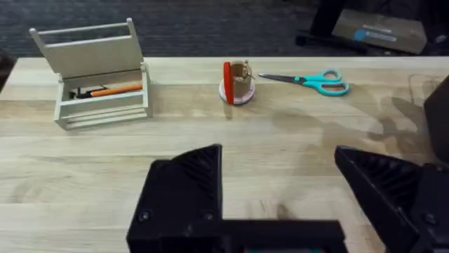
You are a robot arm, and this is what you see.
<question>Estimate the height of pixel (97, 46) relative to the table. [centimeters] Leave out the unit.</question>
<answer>10.8</answer>
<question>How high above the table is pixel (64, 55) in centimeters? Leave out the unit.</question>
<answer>10.0</answer>
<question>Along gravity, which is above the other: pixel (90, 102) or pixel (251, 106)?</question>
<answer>pixel (90, 102)</answer>
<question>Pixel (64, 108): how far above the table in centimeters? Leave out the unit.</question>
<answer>3.7</answer>
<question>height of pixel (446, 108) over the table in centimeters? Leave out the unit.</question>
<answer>8.9</answer>
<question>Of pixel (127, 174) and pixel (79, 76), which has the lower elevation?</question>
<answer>pixel (127, 174)</answer>
